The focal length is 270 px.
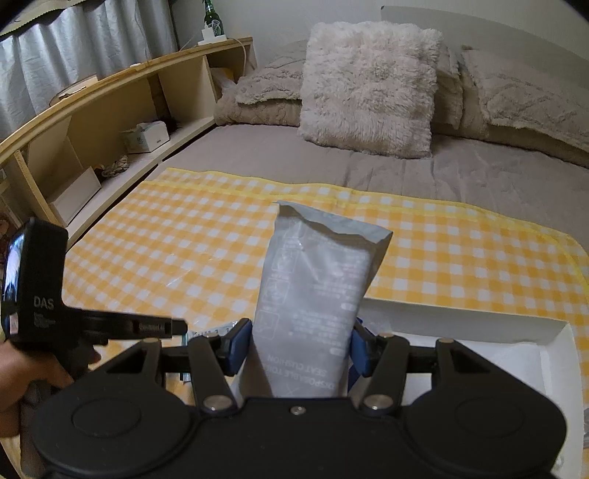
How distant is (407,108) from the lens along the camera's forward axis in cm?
52.0

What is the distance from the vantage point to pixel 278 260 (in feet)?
0.400

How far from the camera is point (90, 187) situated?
57.5 centimetres

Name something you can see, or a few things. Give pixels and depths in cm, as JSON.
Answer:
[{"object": "wooden shelf", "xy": [110, 107], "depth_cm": 65.8}]

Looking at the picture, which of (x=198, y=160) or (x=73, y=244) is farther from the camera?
(x=198, y=160)

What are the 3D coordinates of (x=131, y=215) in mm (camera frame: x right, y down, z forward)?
(-374, -90, 519)

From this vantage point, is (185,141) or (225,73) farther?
(225,73)

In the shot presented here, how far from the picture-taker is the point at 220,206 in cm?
51.5

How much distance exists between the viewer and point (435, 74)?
0.492 m

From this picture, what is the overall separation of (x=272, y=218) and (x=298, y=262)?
0.365 metres

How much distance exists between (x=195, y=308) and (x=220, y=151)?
1.683 ft

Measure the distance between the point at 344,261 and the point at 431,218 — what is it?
0.364 metres

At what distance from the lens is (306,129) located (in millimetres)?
682

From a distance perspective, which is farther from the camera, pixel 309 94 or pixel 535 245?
pixel 309 94

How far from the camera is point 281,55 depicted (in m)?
0.750

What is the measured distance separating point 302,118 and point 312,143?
81mm

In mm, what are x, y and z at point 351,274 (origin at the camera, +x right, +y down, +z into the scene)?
(21, 7, 112)

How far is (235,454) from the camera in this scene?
0.132 feet
